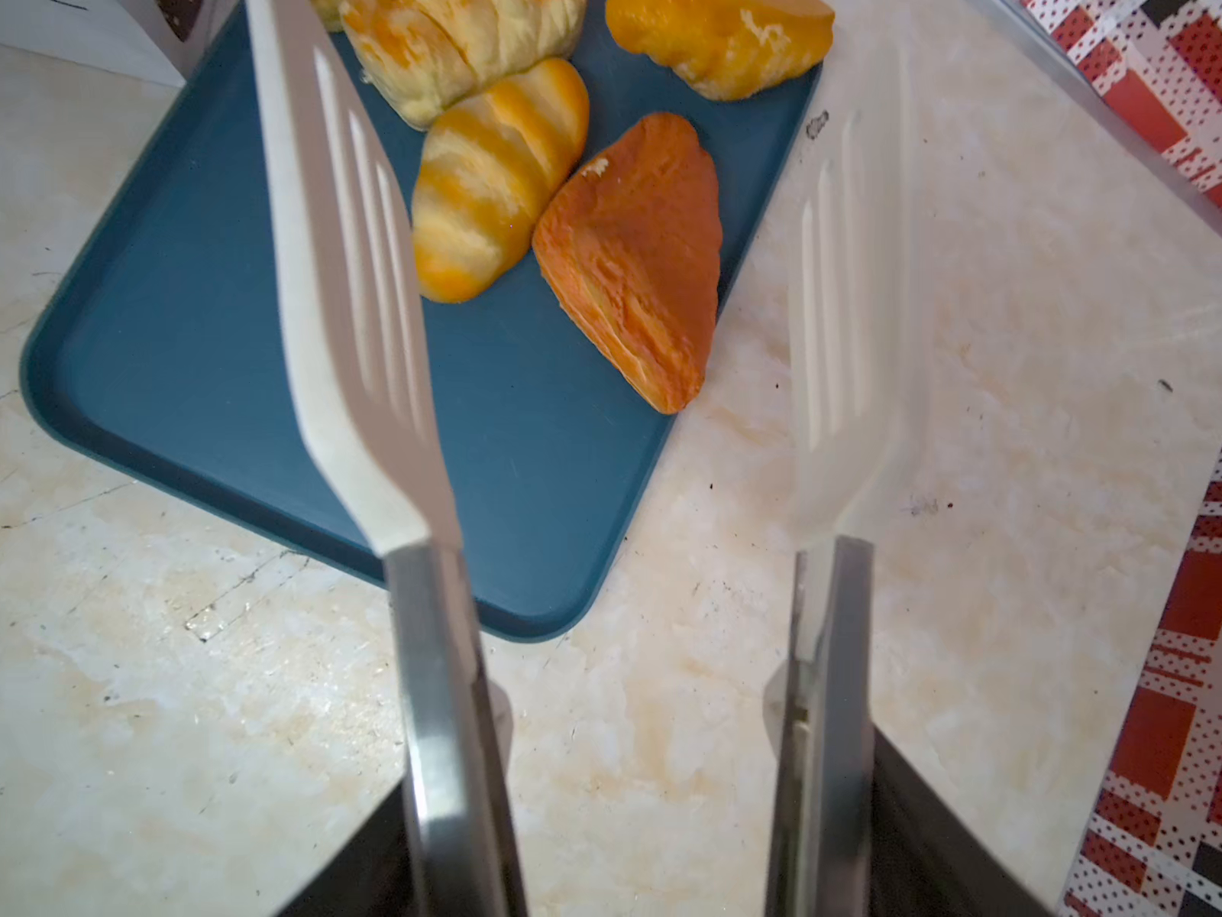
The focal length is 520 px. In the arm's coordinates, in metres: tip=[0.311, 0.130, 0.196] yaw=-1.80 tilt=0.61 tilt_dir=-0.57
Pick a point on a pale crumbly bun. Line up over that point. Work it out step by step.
Pale crumbly bun: pixel (434, 49)
Where the gripper would land: (565, 588)
Error right in the image ≈ -0.066 m
Error up in the image ≈ 0.229 m
Image right, in the arm's axes = (cos(yaw), sin(yaw)) = (cos(-1.80), sin(-1.80)) = (-0.227, -0.974)
Image up, in the arm's axes = (-sin(yaw), cos(yaw)) = (0.974, -0.227)
Move = error right × image right + error up × image up = -0.066 × (-0.227, -0.974) + 0.229 × (0.974, -0.227) = (0.238, 0.012) m
New position = tip + move = (0.311, 0.130) + (0.238, 0.012) = (0.549, 0.142) m
Distance to move = √(0.238² + 0.012²) = 0.238 m
Lined up to begin with (within 0.02 m)? 0.238 ≥ 0.02, so no
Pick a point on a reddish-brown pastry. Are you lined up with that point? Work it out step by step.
Reddish-brown pastry: pixel (628, 237)
Where the gripper would land: (565, 588)
Error right in the image ≈ 0.022 m
Error up in the image ≈ 0.156 m
Image right, in the arm's axes = (cos(yaw), sin(yaw)) = (cos(-1.80), sin(-1.80)) = (-0.227, -0.974)
Image up, in the arm's axes = (-sin(yaw), cos(yaw)) = (0.974, -0.227)
Move = error right × image right + error up × image up = 0.022 × (-0.227, -0.974) + 0.156 × (0.974, -0.227) = (0.147, -0.057) m
New position = tip + move = (0.311, 0.130) + (0.147, -0.057) = (0.458, 0.073) m
Distance to move = √(0.147² + (-0.057)²) = 0.158 m
Lined up (within 0.02 m)? 0.158 ≥ 0.02, so no
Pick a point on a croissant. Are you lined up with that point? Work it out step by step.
Croissant: pixel (505, 144)
Where the gripper would land: (565, 588)
Error right in the image ≈ -0.034 m
Error up in the image ≈ 0.195 m
Image right, in the arm's axes = (cos(yaw), sin(yaw)) = (cos(-1.80), sin(-1.80)) = (-0.227, -0.974)
Image up, in the arm's axes = (-sin(yaw), cos(yaw)) = (0.974, -0.227)
Move = error right × image right + error up × image up = -0.034 × (-0.227, -0.974) + 0.195 × (0.974, -0.227) = (0.198, -0.011) m
New position = tip + move = (0.311, 0.130) + (0.198, -0.011) = (0.509, 0.119) m
Distance to move = √(0.198² + (-0.011)²) = 0.198 m
Lined up (within 0.02 m)? 0.198 ≥ 0.02, so no
